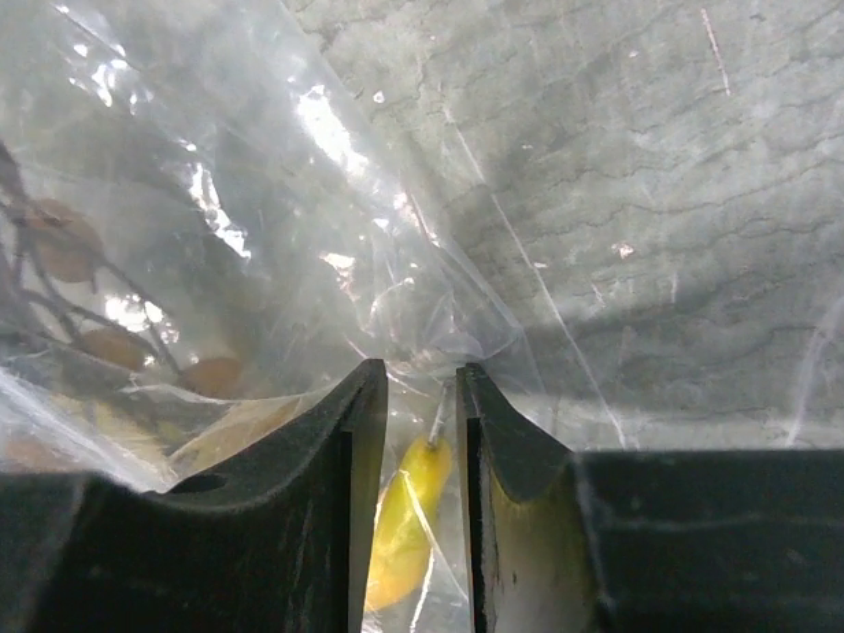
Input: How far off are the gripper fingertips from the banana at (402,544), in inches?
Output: 2.4 inches.
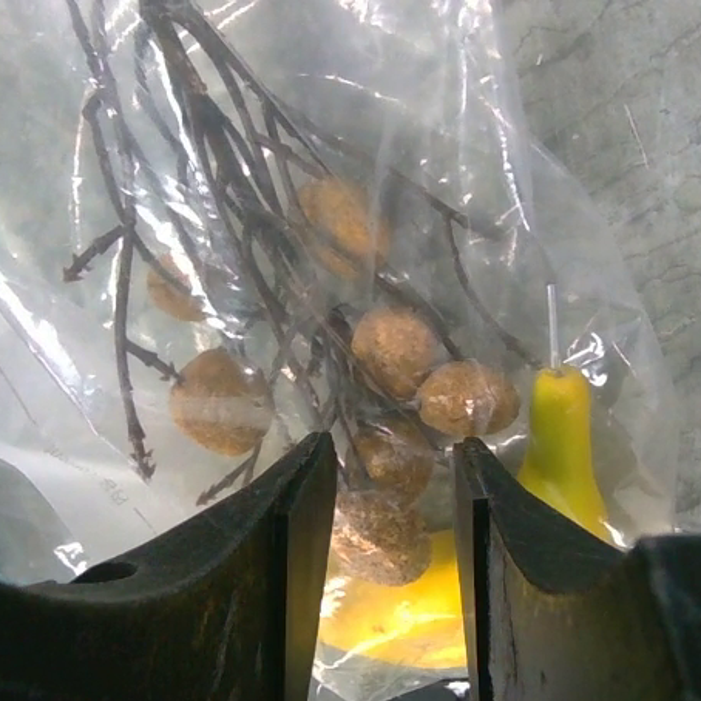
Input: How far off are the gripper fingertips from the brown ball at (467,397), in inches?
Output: 0.8 inches.
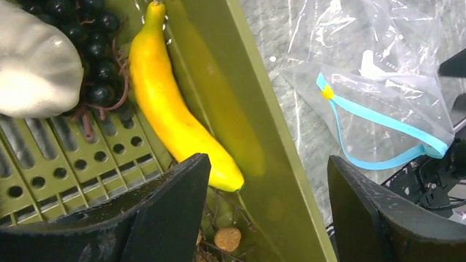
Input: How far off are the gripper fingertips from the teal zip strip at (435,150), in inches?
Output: 16.3 inches.
